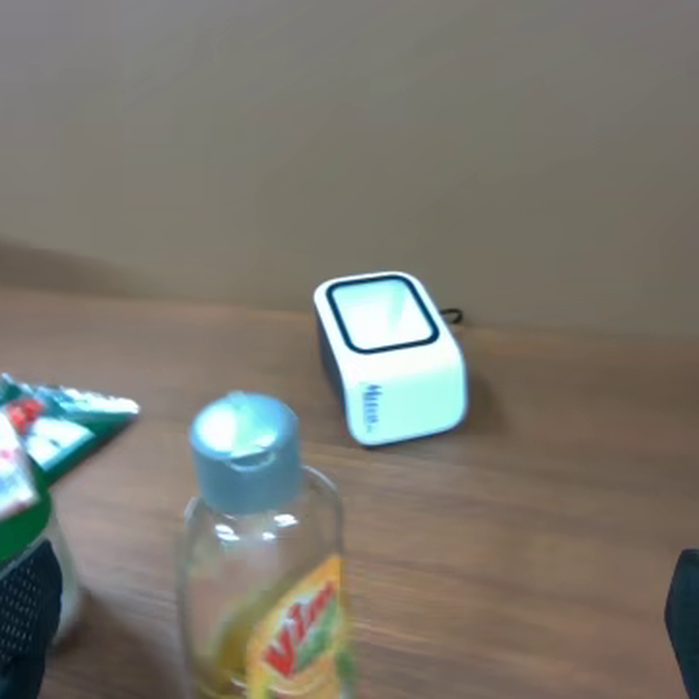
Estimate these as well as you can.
Ignoring sideways offset, the bottle at (265, 608) is ahead of the fingertips along the gripper's pointing direction by 0.068 m.
The sideways and vertical offset from the gripper's axis to the bottle at (265, 608) is 0.030 m to the left and 0.079 m down.
